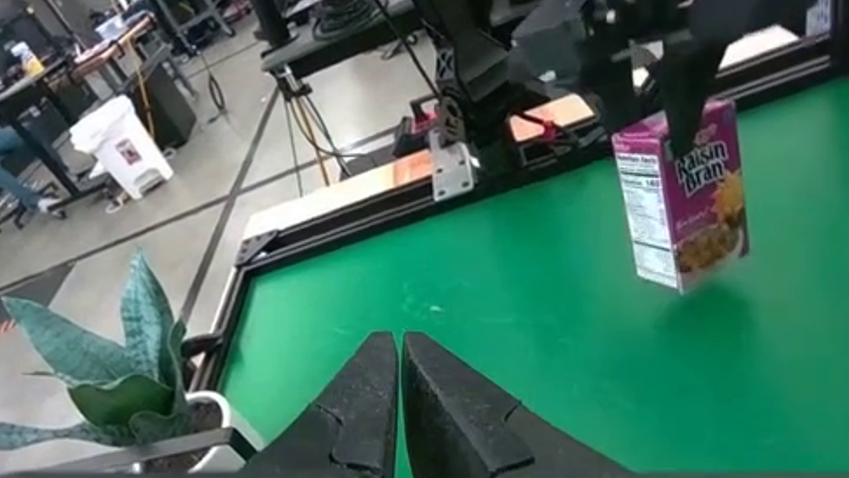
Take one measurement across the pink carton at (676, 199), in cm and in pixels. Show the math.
Real size ≈ 8.3 cm
Edges: (627, 209), (743, 187)
Apparent size = √((743 − 627)² + (209 − 187)²) = 118 px
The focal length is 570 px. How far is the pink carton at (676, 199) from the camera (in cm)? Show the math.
Distance = focal length × real size / apparent size = 570 × 8.3 / 118 = 40.1 cm
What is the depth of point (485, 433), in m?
0.07
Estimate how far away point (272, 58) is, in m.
1.11
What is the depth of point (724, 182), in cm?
40.7
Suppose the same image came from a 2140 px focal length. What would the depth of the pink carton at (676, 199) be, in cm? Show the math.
Distance = focal length × real size / apparent size = 2140 × 8.3 / 118 = 150.5 cm
